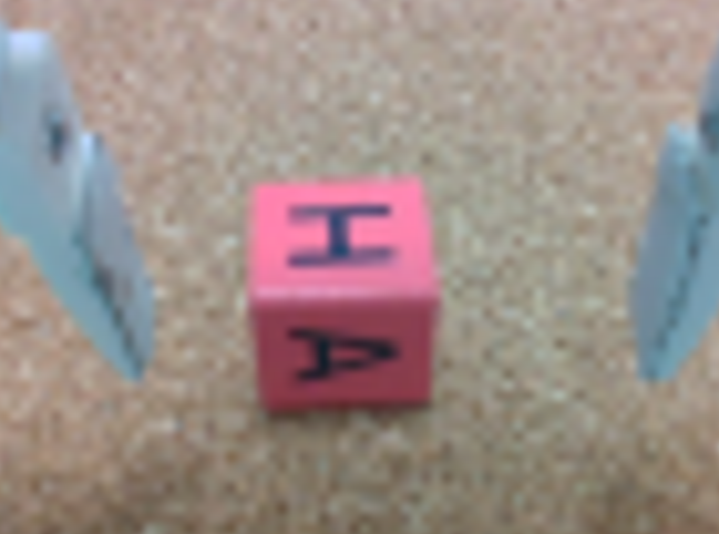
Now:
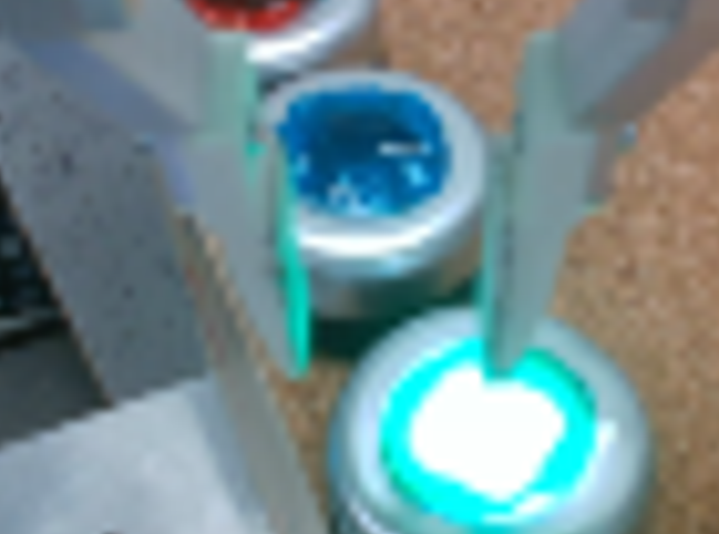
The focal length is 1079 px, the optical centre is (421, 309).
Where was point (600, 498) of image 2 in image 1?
out of view
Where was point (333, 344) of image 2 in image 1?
out of view
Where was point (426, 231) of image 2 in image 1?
out of view
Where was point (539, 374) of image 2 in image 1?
out of view
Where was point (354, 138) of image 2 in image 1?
out of view
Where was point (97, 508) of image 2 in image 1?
out of view
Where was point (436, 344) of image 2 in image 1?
out of view
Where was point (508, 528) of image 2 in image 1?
out of view
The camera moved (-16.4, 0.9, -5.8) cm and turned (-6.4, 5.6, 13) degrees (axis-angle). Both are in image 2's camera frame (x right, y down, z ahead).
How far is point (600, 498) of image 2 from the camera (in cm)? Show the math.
Match in image 1: out of view, so can't triangulate
Depth: about 21.0 cm
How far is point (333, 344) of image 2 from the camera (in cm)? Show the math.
Match in image 1: out of view, so can't triangulate
Depth: about 27.3 cm
